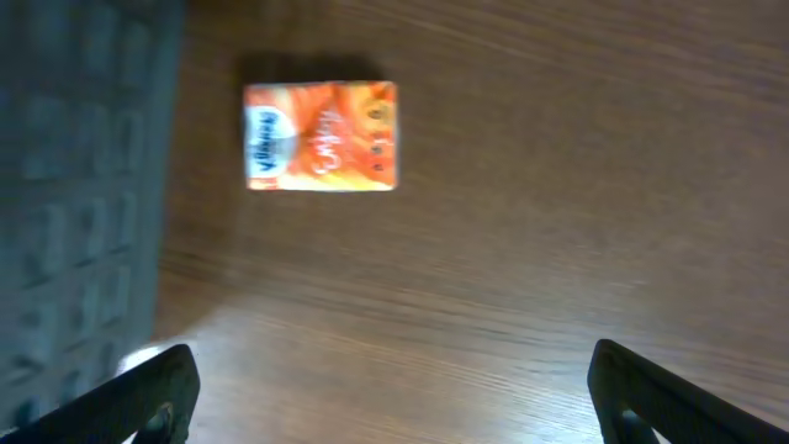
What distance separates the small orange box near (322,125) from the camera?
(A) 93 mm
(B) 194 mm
B
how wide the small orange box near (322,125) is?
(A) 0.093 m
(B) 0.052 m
B
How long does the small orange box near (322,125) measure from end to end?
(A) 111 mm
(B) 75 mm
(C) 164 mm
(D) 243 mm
B
